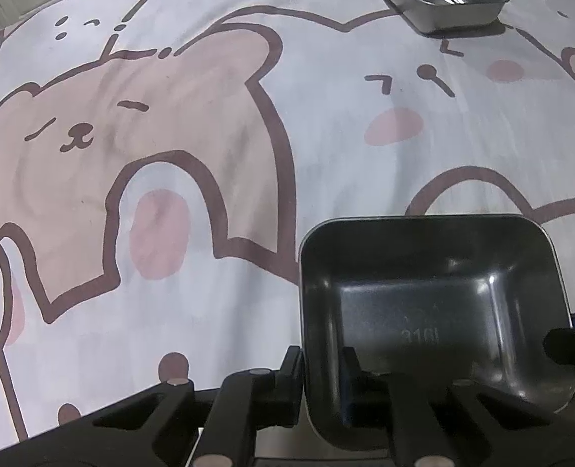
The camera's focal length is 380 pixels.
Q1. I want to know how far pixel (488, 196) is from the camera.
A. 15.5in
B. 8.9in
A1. B

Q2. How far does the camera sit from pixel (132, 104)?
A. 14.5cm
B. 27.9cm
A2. B

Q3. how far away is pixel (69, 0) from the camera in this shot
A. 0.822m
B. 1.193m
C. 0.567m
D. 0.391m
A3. D

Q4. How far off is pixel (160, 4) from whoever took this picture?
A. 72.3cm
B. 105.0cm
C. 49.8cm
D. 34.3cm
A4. D

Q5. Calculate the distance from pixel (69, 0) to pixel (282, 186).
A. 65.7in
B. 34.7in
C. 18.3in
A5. C

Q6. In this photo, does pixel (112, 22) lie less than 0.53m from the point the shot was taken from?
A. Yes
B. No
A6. A

